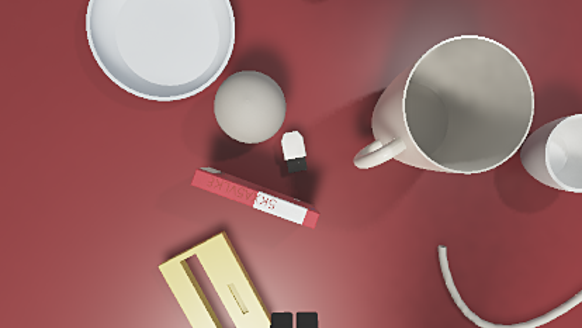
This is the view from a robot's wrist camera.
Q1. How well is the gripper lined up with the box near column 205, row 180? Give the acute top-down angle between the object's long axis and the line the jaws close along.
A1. About 21°

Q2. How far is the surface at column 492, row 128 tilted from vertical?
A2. About 2°

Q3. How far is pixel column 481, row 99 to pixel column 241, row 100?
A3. About 7.2 inches

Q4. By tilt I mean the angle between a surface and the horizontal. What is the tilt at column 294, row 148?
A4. About 1°

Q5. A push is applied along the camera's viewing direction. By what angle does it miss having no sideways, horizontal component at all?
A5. About 2°

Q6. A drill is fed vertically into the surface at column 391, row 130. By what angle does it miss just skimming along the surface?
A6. About 2°

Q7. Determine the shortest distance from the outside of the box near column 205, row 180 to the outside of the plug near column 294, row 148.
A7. About 0.8 inches

